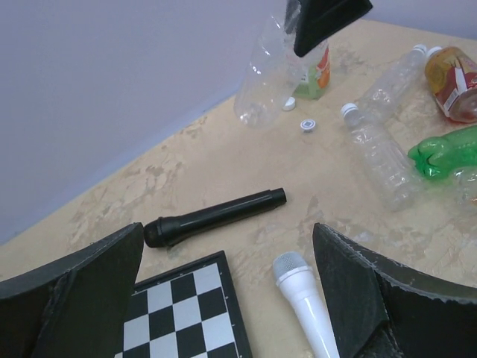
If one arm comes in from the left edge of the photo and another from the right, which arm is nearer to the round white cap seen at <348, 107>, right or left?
right
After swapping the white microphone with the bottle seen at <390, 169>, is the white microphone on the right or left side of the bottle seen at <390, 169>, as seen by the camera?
right
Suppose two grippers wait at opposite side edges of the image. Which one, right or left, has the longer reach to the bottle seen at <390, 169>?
left
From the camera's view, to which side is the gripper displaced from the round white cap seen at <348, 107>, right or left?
left
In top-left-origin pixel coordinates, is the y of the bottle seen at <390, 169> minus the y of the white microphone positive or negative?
negative
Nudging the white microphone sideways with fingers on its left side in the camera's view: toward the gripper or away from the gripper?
away from the gripper
